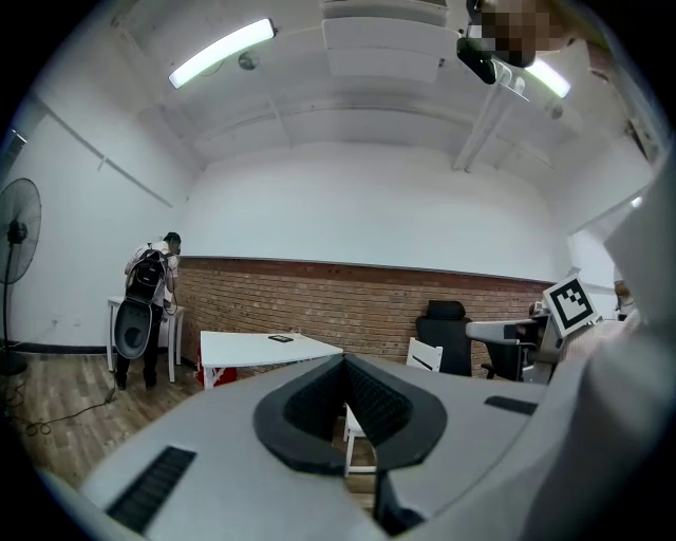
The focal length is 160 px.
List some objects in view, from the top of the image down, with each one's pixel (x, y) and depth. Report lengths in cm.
black office chair: [444, 324]; 116.3 cm
white folding chair: [420, 355]; 84.0 cm
red bag: [228, 375]; 124.1 cm

